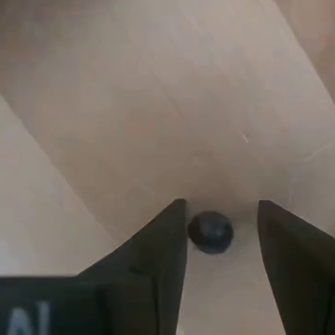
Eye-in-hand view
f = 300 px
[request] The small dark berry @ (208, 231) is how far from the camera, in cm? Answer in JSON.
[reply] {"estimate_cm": 10.6}
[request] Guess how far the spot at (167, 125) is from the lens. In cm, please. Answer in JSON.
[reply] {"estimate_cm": 10.6}
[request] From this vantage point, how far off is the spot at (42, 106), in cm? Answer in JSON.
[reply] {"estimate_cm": 10.9}
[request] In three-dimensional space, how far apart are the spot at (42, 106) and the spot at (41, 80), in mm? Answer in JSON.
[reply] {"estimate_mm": 9}
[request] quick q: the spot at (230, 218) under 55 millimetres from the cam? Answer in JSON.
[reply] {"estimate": false}
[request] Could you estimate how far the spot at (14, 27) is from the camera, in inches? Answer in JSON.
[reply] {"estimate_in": 4.1}
